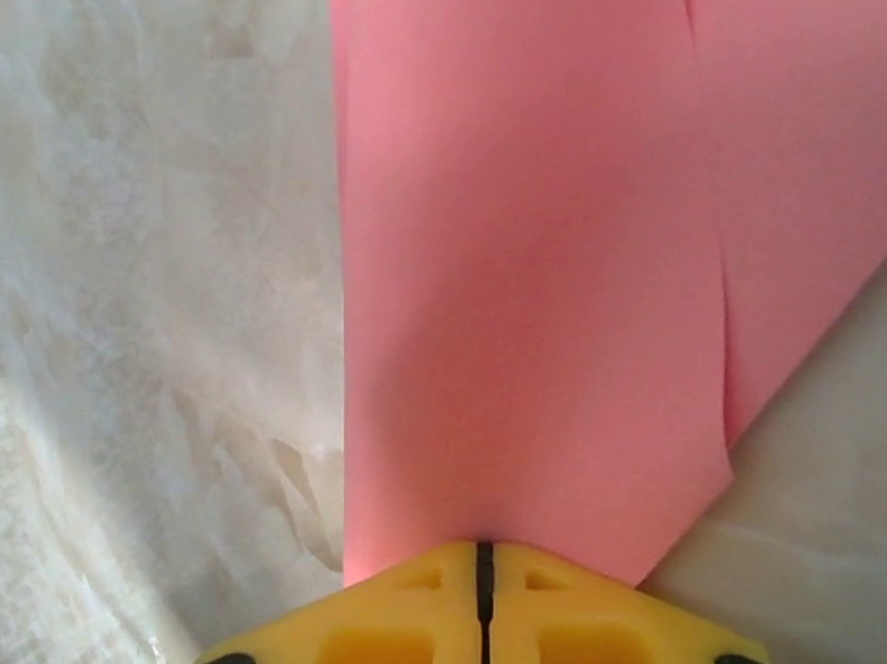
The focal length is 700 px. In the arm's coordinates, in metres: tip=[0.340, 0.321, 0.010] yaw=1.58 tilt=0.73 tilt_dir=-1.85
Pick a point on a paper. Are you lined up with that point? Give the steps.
Paper: pixel (522, 237)
Going straight down, the gripper lands at: (501, 572)
Error right in the image ≈ 0.004 m
Error up in the image ≈ 0.046 m
Image right, in the arm's axes = (cos(yaw), sin(yaw)) = (cos(1.58), sin(1.58)) = (-0.009, 1.000)
Image up, in the arm's axes = (-sin(yaw), cos(yaw)) = (-1.000, -0.009)
Move = error right * image right + error up * image up = 0.004 * (-0.009, 1.000) + 0.046 * (-1.000, -0.009) = (-0.046, 0.004) m
Target = tip + move = (0.340, 0.321) + (-0.046, 0.004) = (0.294, 0.325) m
Distance to move = sqrt((-0.046)^2 + 0.004^2) = 0.046 m
Lined up (within 0.02 m)? 0.046 >= 0.02, so no
